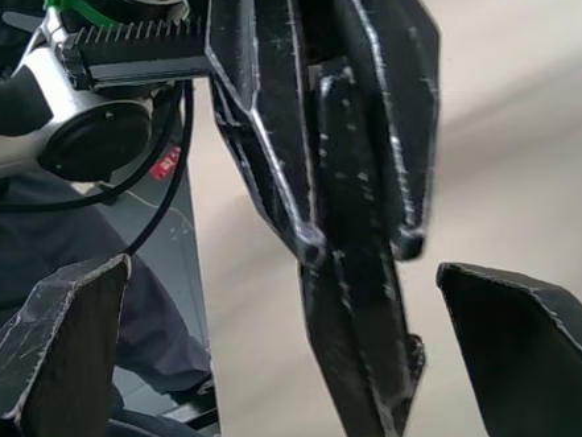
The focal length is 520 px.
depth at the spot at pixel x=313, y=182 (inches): 3
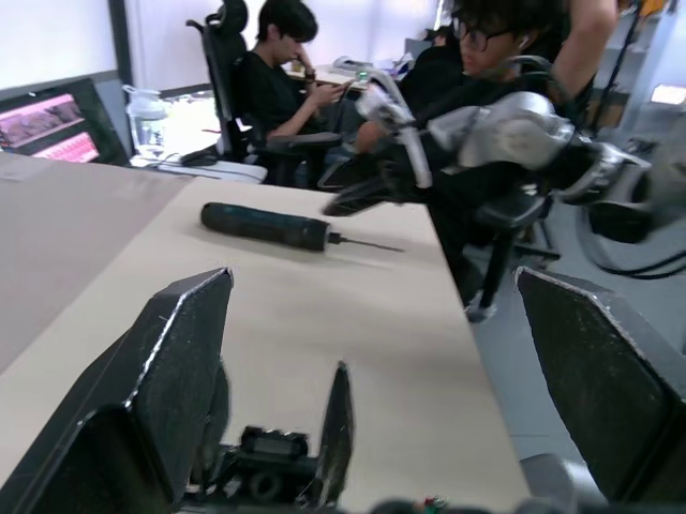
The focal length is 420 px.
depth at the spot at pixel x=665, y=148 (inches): 14
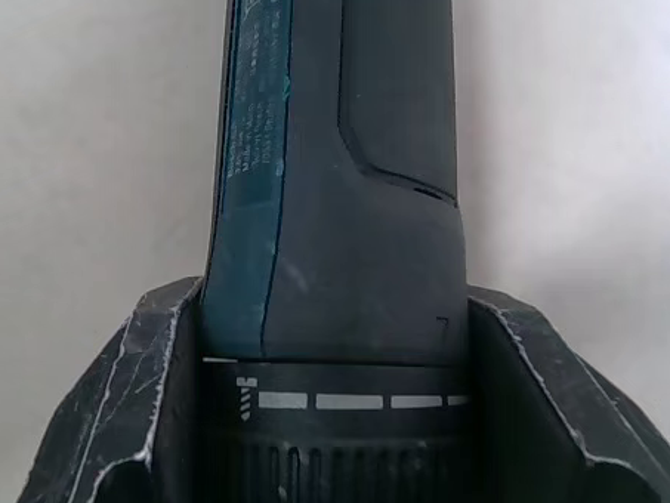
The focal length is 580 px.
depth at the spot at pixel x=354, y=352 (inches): 3
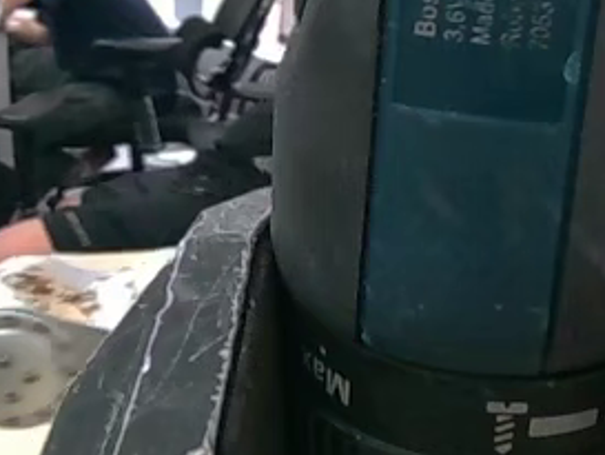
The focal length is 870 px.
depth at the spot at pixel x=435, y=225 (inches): 3
